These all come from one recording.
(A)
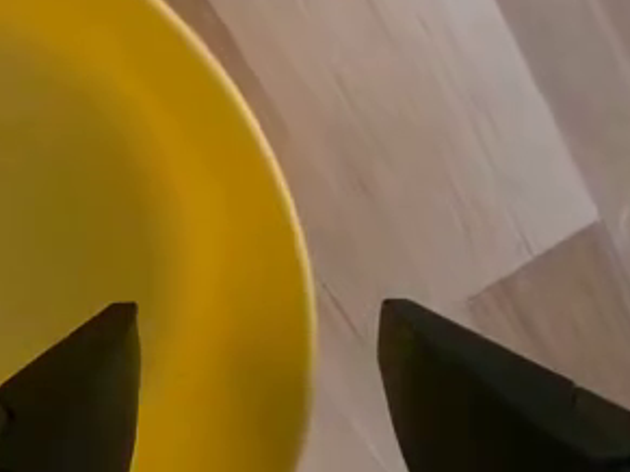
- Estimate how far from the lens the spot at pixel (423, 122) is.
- About 0.138 metres.
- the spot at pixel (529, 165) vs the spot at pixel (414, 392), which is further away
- The spot at pixel (529, 165).
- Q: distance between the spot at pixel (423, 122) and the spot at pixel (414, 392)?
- About 0.060 metres.
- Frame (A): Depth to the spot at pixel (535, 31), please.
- About 0.138 metres.
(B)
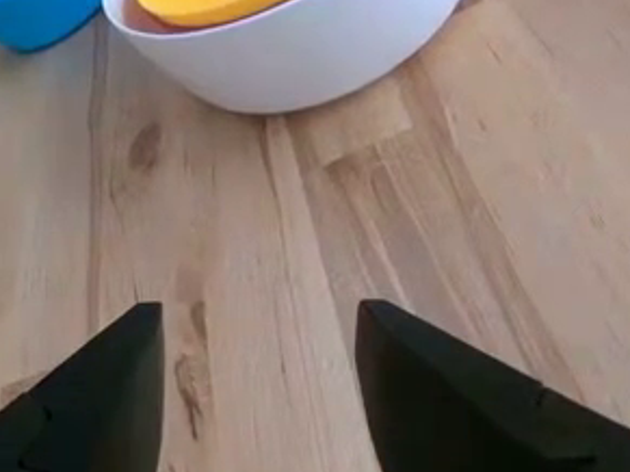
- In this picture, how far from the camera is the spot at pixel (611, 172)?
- About 0.221 metres.
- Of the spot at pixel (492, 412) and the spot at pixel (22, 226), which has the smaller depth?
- The spot at pixel (492, 412).
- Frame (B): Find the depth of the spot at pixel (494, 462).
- About 0.071 metres.
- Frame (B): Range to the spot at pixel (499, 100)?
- About 0.253 metres.
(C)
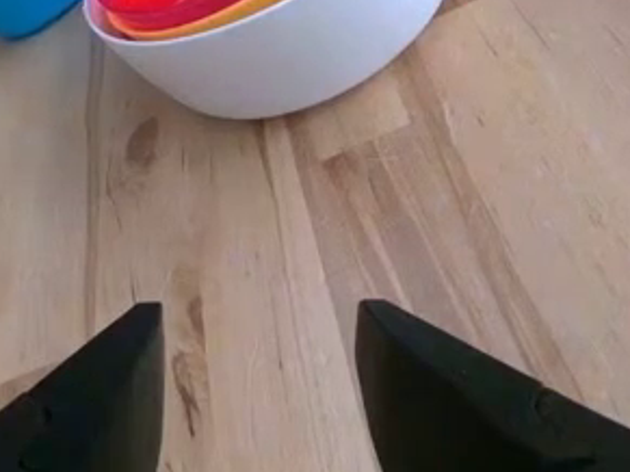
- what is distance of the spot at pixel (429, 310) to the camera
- About 0.213 metres.
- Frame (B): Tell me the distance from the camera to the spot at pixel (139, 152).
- About 0.314 metres.
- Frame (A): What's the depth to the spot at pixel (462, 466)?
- About 0.085 metres.
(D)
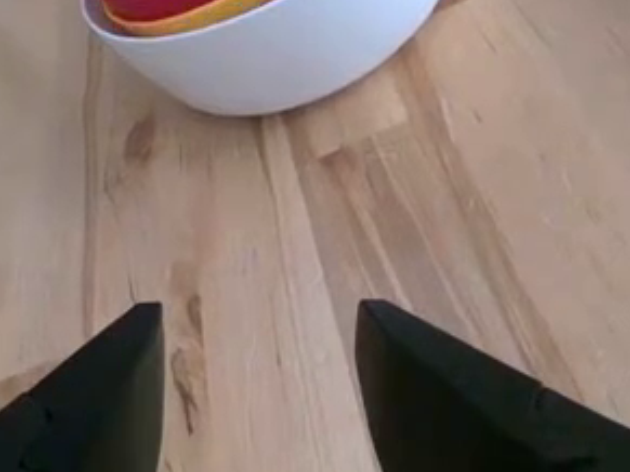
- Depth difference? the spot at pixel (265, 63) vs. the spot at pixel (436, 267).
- About 0.034 metres.
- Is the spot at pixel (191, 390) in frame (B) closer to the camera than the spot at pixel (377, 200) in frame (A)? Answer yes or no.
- No.
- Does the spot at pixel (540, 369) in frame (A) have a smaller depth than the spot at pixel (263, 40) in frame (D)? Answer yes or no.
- Yes.
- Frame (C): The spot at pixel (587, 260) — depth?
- About 0.205 metres.
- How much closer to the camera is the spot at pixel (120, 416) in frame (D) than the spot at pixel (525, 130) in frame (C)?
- 0.169 metres.
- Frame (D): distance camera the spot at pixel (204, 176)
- About 0.281 metres.
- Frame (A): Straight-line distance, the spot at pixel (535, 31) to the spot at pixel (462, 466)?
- About 0.087 metres.
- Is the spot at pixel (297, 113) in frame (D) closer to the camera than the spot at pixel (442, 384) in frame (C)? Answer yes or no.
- No.
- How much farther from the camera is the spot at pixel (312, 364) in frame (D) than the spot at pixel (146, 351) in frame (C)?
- 0.130 metres.
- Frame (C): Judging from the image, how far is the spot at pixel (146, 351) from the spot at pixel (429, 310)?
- About 0.139 metres.
